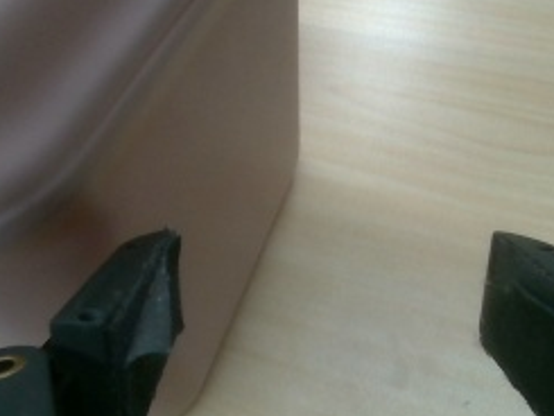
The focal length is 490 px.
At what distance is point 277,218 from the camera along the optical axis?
226 mm

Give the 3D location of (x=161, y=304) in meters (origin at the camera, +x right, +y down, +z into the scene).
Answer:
(-0.020, 0.016, 0.084)

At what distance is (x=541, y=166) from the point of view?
0.23 meters

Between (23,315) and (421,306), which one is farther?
(421,306)

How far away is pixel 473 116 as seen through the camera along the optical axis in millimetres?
258

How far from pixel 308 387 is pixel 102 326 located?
0.13 metres

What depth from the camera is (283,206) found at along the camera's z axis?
0.757 ft

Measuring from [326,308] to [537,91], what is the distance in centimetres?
17.4

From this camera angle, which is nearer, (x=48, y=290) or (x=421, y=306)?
(x=48, y=290)

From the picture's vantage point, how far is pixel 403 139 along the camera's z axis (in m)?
0.25

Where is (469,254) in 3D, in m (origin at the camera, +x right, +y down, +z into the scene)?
(0.082, 0.020, 0.208)

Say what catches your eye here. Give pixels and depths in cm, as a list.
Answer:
- box (35, 102): 8.4 cm

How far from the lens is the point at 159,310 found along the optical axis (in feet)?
0.27

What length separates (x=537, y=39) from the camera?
0.966 feet

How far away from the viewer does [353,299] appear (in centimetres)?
19.9

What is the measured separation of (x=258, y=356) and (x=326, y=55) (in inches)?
7.43

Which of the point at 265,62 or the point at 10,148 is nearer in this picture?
the point at 10,148
